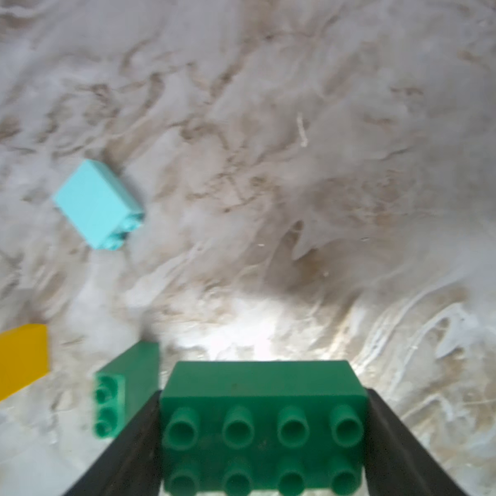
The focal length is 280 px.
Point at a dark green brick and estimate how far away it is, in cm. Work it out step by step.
Pixel: (264, 424)
Edges: (162, 429), (364, 428)
Apparent span = √((364 − 162)² + (429 − 428)²) = 202 px
Actual span ≈ 5.5 cm
Distance from the camera = focal length × actual span ÷ apparent span = 280 × 5.5 ÷ 202 = 7.6 cm
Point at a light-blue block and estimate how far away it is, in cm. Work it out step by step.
Pixel: (101, 208)
Edges: (75, 226), (123, 186)
Apparent span = √((123 − 75)² + (226 − 186)²) = 62 px
Actual span ≈ 3.5 cm
Distance from the camera = focal length × actual span ÷ apparent span = 280 × 3.5 ÷ 62 = 15.8 cm
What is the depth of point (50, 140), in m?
0.177
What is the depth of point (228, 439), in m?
0.074
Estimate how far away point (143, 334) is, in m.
0.177
